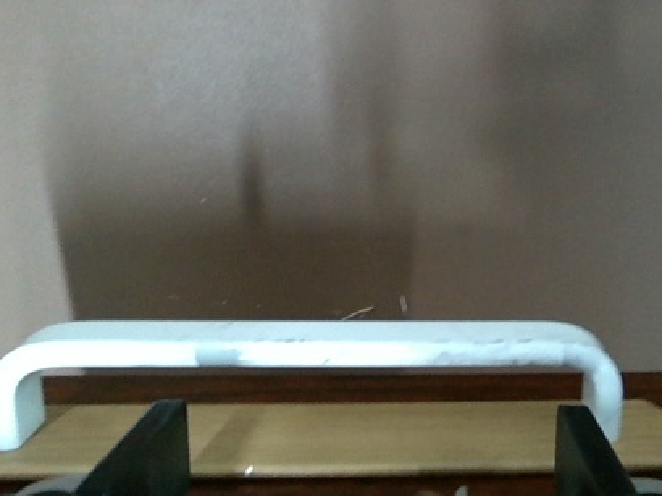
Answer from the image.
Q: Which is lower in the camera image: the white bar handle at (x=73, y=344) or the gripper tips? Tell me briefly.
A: In the camera image, the gripper tips appear lower than the white bar handle at (x=73, y=344).
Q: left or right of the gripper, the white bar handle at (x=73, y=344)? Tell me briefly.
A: Confirmed: left.
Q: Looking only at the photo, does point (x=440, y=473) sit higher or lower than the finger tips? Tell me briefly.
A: In the photo, point (x=440, y=473) appears lower than the finger tips.
